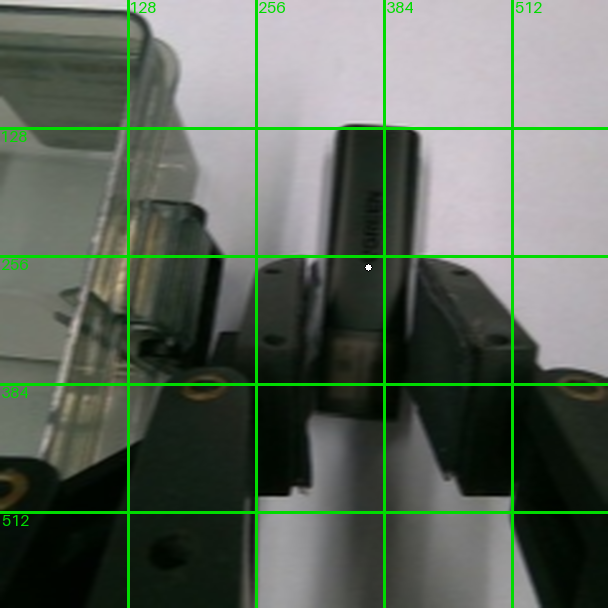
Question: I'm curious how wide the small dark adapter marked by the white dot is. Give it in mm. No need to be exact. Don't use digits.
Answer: Seventeen millimetres.

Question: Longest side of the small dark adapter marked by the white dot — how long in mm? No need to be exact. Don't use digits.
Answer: Fifty-five millimetres.

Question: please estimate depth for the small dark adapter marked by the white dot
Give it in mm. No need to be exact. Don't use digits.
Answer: One hundred one millimetres.

